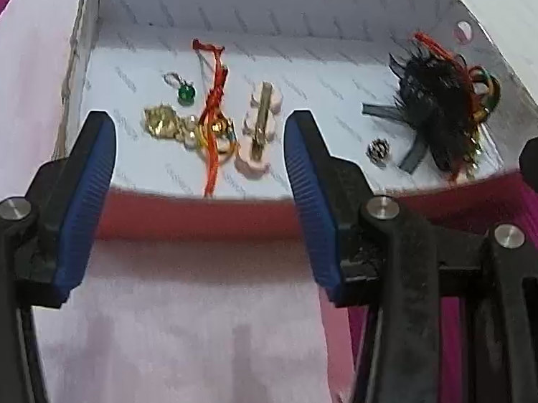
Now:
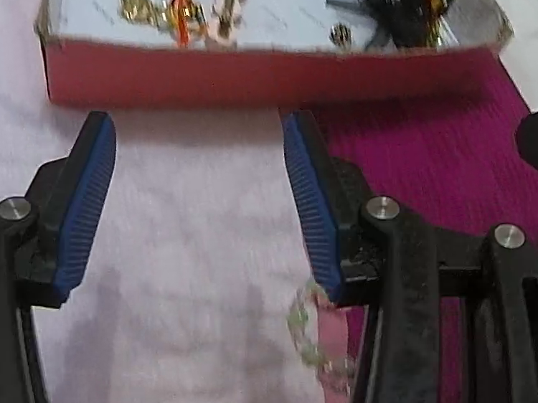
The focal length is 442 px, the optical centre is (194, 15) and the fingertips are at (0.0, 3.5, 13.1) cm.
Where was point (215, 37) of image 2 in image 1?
[246, 159]
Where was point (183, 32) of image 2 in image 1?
[213, 154]
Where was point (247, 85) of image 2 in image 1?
[281, 225]
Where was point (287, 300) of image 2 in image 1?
out of view
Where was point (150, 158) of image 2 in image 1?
[175, 297]
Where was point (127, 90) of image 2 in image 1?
[151, 229]
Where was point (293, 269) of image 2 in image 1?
out of view
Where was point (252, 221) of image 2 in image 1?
[277, 360]
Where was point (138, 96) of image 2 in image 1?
[162, 233]
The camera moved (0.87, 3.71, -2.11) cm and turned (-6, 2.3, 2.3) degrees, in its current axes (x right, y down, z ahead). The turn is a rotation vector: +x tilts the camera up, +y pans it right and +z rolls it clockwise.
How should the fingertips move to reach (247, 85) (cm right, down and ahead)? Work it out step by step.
Match in image 1: (281, 225)
Lens distortion: too large to triangulate
Estimated depth: about 20.0 cm
Right of the camera = (x - centre x) * depth / focal length = (247 - 194) * 20.0 / 442 = 2.4 cm
Down from the camera = (y - centre y) * depth / focal length = (85 - 15) * 20.0 / 442 = 3.2 cm
From the fingertips = (right, down, depth) - fingertips = (2.4, 3.2, 20.0) - (0.0, 3.5, 13.1) = (2.4, -0.3, 6.9) cm
If I closed now, would that point be between the fingertips? no
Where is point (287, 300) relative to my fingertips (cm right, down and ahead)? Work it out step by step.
Match in image 1: out of view, so can't triangulate
Estimated depth: about 14.6 cm
Right of the camera: about 3.7 cm
Down from the camera: about 11.4 cm
From the fingertips = (right, down, depth) - fingertips = (3.7, 11.4, 14.6) - (0.0, 3.5, 13.1) = (3.7, 7.9, 1.5) cm
If I closed now, would that point be between the fingertips? no
